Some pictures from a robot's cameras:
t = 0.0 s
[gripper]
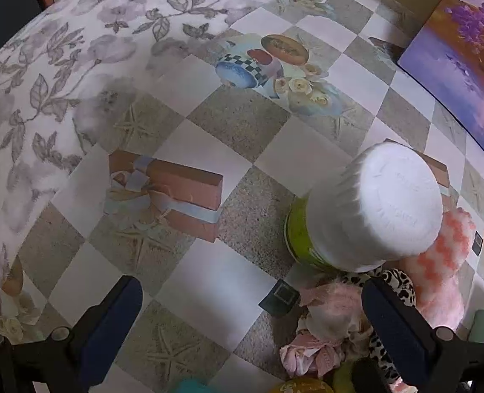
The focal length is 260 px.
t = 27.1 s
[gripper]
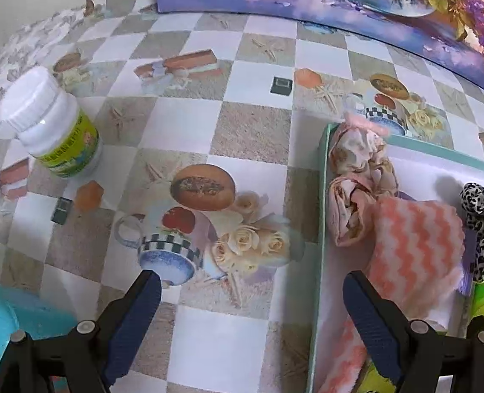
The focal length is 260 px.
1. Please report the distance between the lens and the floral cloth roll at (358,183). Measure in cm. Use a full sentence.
The camera sees the floral cloth roll at (358,183) at a depth of 17.7 centimeters.
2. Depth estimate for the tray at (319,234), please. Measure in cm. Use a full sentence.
Looking through the camera, the tray at (319,234) is about 18.0 centimeters away.
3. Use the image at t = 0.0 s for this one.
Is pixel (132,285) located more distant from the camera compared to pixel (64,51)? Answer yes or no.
No
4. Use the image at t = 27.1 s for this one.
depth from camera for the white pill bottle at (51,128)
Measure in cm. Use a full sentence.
The white pill bottle at (51,128) has a depth from the camera of 14.8 centimeters.
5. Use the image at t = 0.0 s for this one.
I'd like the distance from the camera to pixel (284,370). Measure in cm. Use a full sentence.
The estimated depth of pixel (284,370) from the camera is 15.7 centimeters.
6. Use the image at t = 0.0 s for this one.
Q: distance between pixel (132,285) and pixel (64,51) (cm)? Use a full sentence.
The actual distance between pixel (132,285) and pixel (64,51) is close to 29.1 centimeters.
